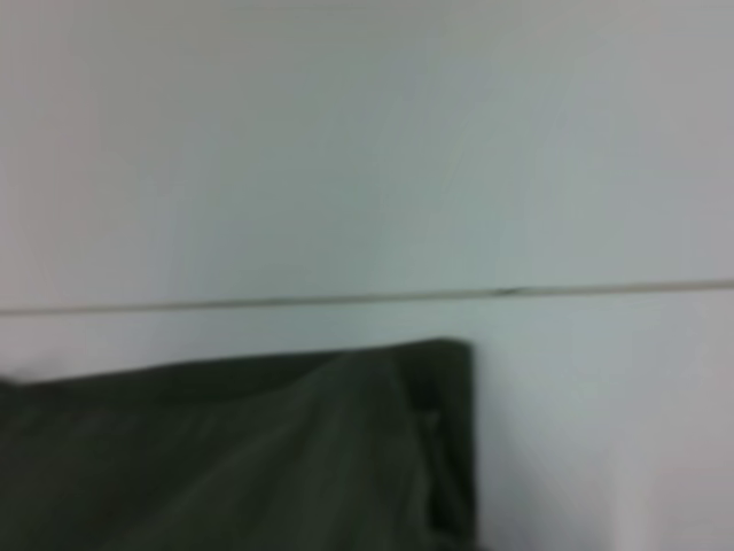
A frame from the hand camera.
[request] I'm trying to figure out if pixel x=452, y=70 or pixel x=582, y=156 is closer to the camera. Which?
[reply] pixel x=582, y=156
[request] Tell me the distance between pixel x=452, y=70 and pixel x=582, y=156. [mm] Digits only.
[reply] 109
[request] Estimate the true distance between pixel x=390, y=119 and pixel x=264, y=421. [mm] Digits only.
[reply] 194
[request] how far is it pixel x=95, y=142 to pixel x=118, y=212
[mm] Digits only.
[reply] 80
